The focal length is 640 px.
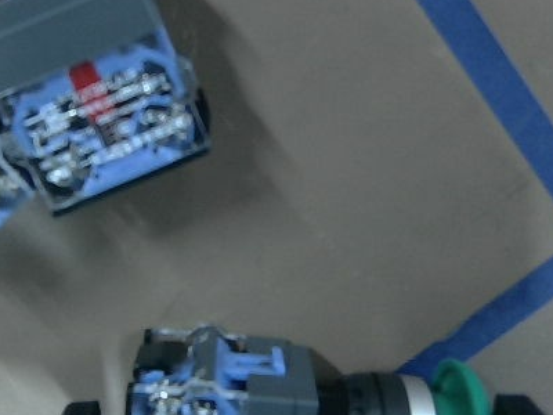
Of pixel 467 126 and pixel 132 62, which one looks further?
pixel 467 126

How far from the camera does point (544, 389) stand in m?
0.173

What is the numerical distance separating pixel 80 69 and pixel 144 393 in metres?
0.068

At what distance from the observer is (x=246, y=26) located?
14.2cm

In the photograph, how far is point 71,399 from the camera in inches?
6.21

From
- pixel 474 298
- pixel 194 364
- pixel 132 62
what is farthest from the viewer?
pixel 474 298

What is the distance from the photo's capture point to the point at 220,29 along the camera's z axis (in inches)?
5.57

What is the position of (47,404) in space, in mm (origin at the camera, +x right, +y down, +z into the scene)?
(-56, 49, 157)

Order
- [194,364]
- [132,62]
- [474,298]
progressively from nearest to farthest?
[132,62]
[194,364]
[474,298]

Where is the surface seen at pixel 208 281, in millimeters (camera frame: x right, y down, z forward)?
(-17, 18, 155)

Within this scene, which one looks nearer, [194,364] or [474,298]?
[194,364]

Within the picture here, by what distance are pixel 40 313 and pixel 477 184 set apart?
0.109 meters

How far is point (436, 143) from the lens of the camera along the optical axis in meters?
0.154

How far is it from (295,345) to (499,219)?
0.193 feet

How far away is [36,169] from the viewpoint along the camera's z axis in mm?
118

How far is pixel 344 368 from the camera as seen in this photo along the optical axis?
0.542 feet

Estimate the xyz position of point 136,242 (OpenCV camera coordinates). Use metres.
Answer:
(-0.033, 0.008, 0.150)

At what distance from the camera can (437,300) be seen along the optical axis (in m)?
0.163

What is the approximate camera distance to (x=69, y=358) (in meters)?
0.155

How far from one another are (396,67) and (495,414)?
0.268 feet

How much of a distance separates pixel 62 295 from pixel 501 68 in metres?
0.116

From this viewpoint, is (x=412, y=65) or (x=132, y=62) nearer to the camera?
(x=132, y=62)

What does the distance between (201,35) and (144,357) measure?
0.073 meters
